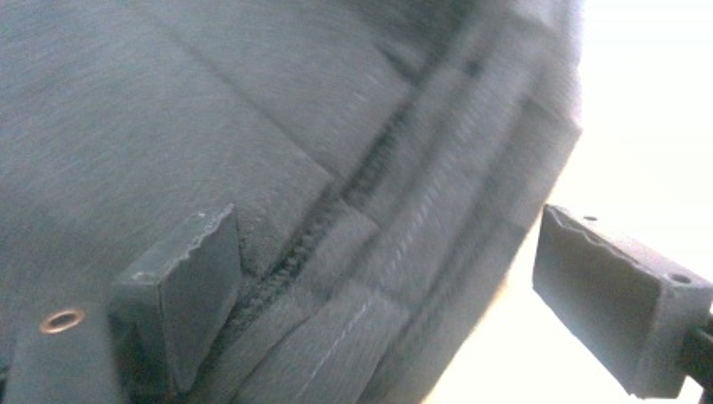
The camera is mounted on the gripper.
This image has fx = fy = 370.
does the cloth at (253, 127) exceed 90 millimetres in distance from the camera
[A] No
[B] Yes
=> B
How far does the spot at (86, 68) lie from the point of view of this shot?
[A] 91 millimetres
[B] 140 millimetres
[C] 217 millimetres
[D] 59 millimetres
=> B
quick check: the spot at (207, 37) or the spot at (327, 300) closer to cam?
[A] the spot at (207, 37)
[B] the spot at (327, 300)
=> B
